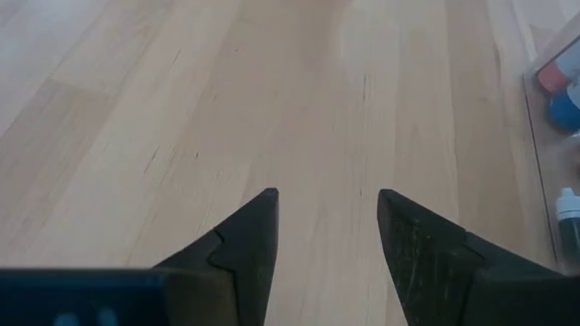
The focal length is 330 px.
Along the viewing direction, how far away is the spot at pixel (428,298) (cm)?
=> 7.6 cm
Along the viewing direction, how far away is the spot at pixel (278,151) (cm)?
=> 21.1 cm
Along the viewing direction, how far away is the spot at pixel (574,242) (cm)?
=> 20.0 cm
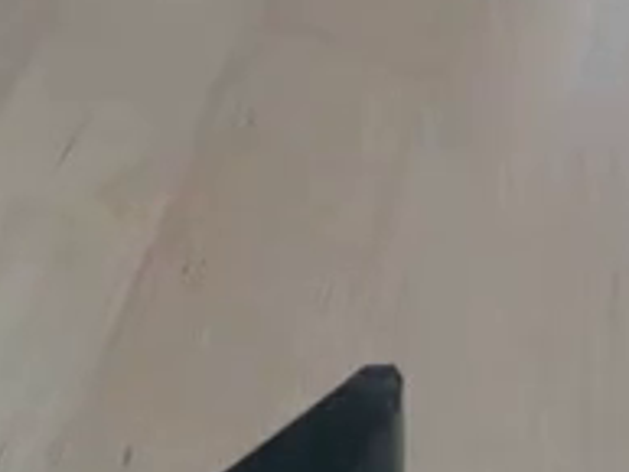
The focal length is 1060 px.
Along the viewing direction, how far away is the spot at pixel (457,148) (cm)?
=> 26.9 cm
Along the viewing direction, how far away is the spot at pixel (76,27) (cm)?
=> 28.3 cm
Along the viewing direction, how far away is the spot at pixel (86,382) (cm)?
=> 22.4 cm
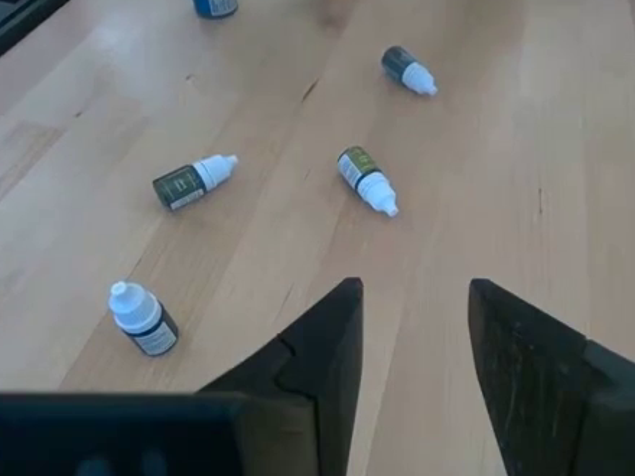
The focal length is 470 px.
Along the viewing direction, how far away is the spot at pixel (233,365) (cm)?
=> 21.9 cm
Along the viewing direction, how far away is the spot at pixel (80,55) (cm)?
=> 36.2 cm
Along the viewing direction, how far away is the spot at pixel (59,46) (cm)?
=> 36.9 cm
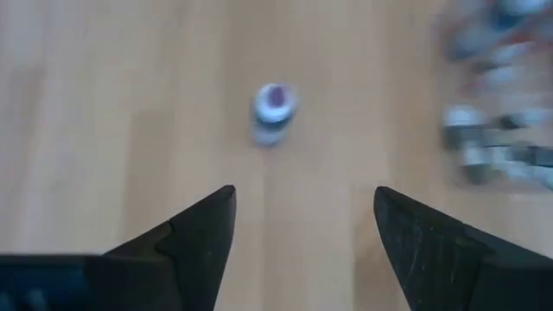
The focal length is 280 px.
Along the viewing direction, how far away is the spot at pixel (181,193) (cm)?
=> 28.0 cm
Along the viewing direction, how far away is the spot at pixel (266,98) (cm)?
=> 21.3 cm
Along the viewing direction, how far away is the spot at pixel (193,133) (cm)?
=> 29.1 cm
